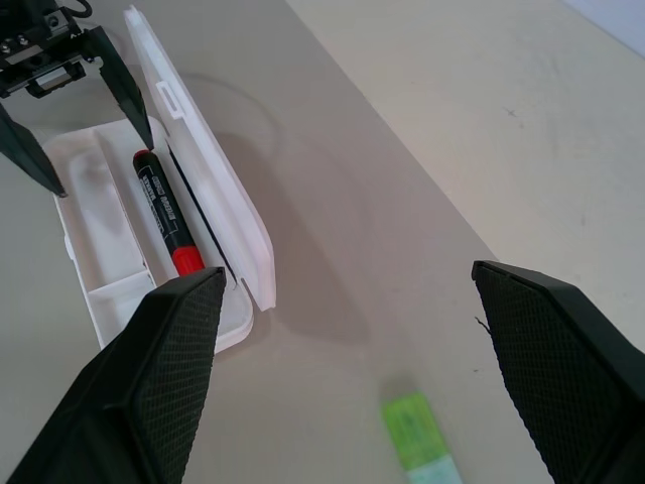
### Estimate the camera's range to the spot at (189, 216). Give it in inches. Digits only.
11

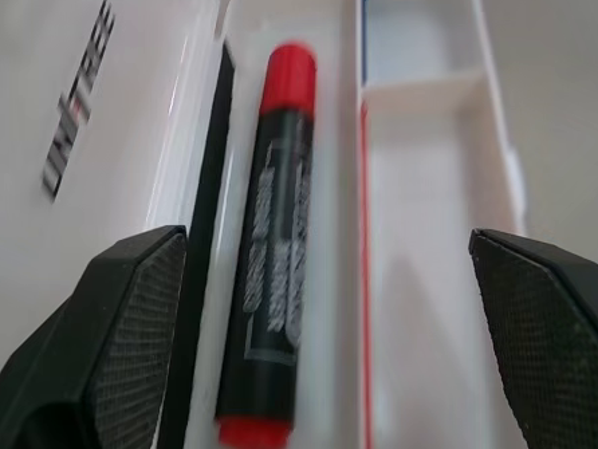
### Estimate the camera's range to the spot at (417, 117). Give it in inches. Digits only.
6

